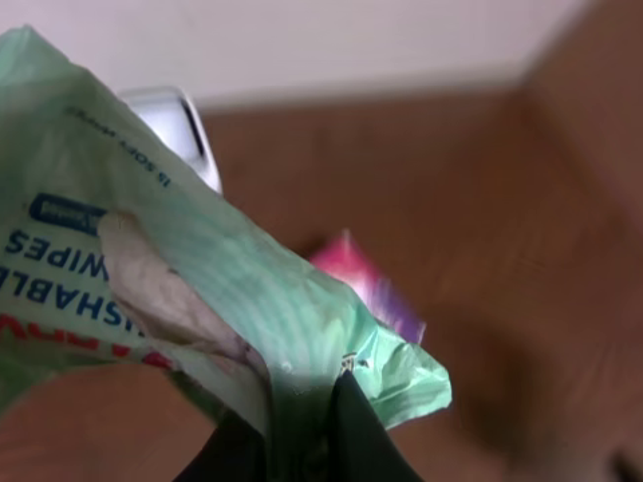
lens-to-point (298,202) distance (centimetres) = 53.6
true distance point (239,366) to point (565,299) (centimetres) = 66.5
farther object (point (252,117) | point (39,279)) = point (252,117)
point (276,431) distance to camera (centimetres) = 7.7
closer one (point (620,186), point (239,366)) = point (239,366)
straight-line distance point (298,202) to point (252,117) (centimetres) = 13.8
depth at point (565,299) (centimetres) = 63.8
